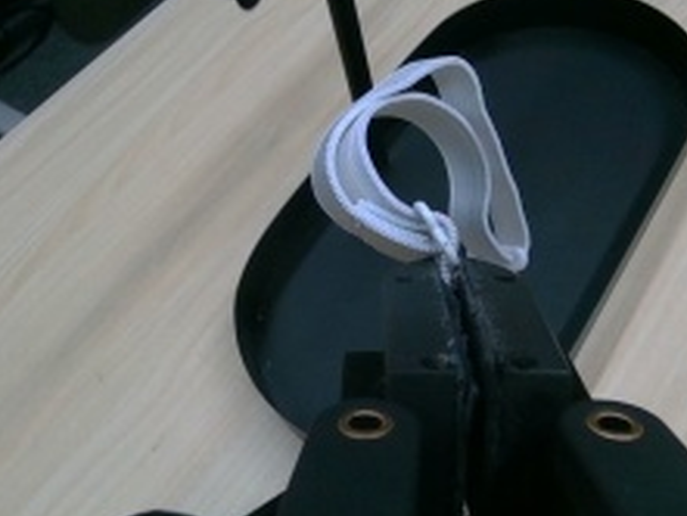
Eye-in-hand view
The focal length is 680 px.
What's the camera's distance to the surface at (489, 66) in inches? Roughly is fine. 16 inches
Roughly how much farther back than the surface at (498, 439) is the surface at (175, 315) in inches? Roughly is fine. 11 inches
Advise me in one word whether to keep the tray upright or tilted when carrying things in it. Upright
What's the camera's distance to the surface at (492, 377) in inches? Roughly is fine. 3 inches
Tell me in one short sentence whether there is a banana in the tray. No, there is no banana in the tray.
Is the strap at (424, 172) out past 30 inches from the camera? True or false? False
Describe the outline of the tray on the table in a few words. Elongated with rounded ends
